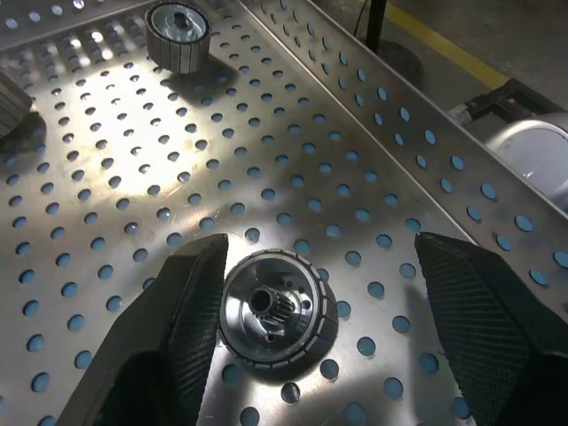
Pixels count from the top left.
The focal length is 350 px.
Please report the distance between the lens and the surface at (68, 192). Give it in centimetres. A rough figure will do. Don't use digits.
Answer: Sixteen centimetres
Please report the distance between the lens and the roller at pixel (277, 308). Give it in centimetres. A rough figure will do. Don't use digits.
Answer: Eleven centimetres
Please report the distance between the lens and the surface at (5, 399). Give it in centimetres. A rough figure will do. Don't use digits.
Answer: Twelve centimetres
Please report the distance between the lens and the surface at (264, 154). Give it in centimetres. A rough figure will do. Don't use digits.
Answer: Sixteen centimetres
